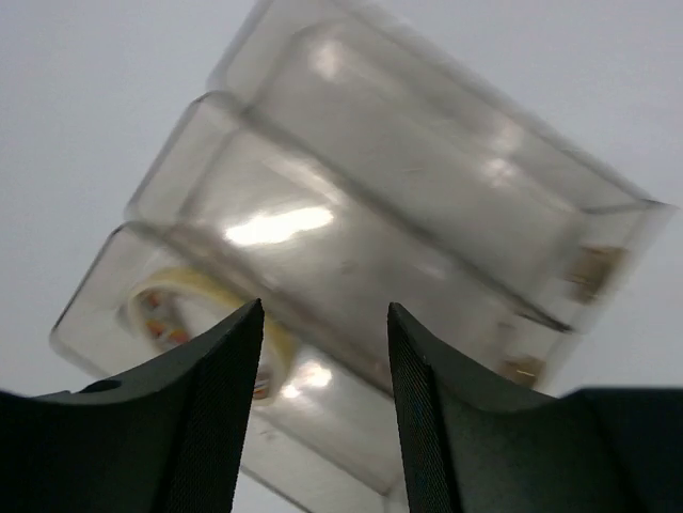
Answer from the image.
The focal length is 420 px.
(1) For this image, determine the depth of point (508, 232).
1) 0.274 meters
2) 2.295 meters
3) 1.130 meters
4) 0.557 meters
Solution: 1
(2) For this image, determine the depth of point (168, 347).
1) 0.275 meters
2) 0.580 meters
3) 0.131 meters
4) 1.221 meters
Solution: 1
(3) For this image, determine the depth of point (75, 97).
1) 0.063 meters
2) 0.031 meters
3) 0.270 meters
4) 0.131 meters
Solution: 3
